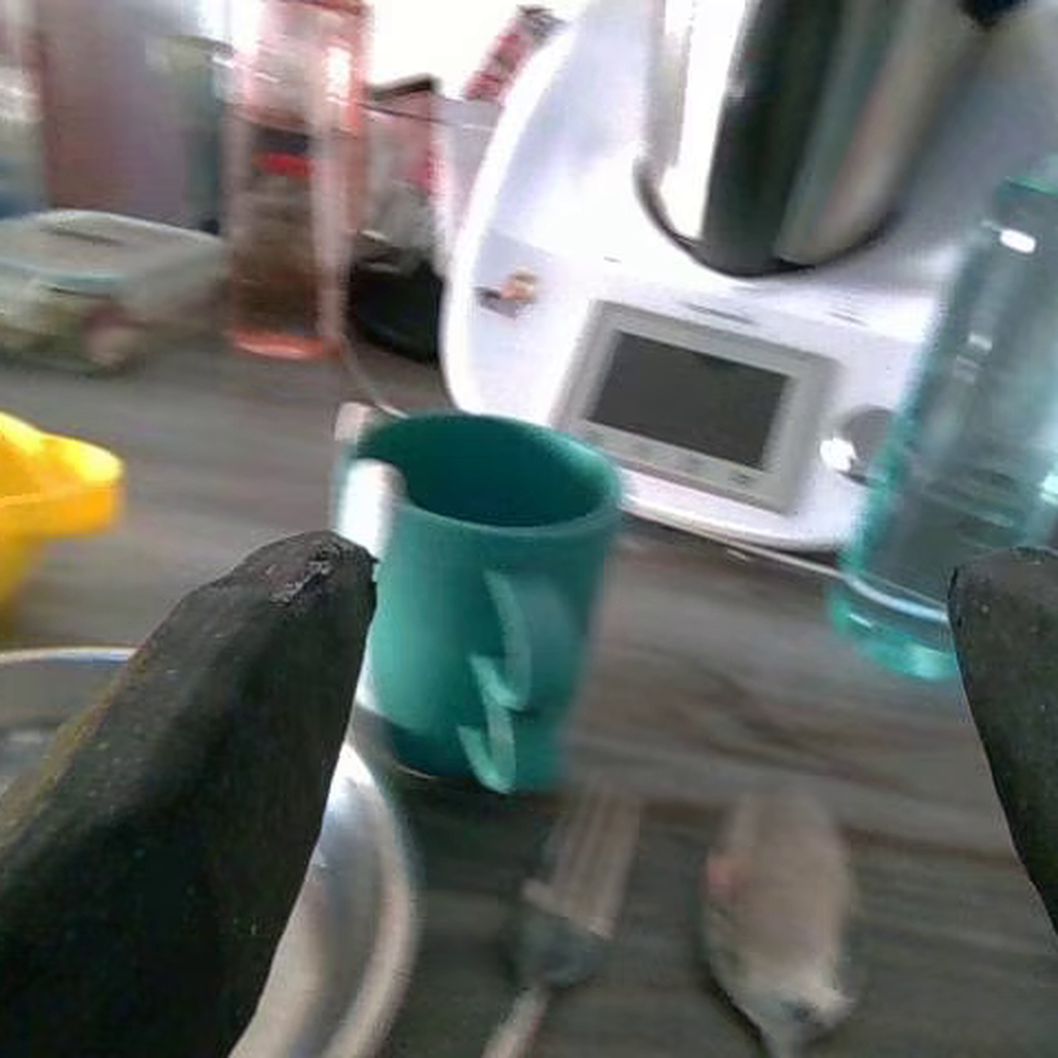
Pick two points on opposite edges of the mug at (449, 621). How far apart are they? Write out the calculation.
Actual size ≈ 11.2 cm
Edge pixels: (413, 771), (499, 417)
Size in pixels = sqrt((499 - 413)^2 + (771 - 417)^2) = 364 px
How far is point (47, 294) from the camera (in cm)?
45.7
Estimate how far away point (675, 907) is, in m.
0.238
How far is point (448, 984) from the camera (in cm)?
20.6
